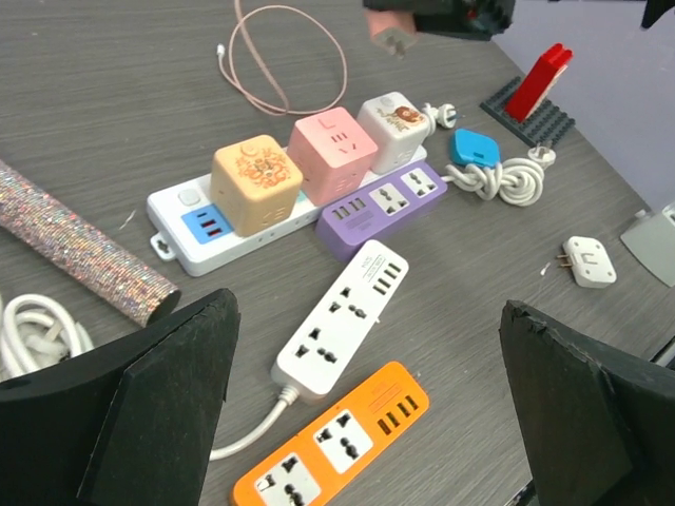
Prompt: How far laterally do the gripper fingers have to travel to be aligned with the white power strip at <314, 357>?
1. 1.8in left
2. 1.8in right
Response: 1

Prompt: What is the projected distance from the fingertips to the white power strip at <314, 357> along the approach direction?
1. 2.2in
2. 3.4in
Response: 2

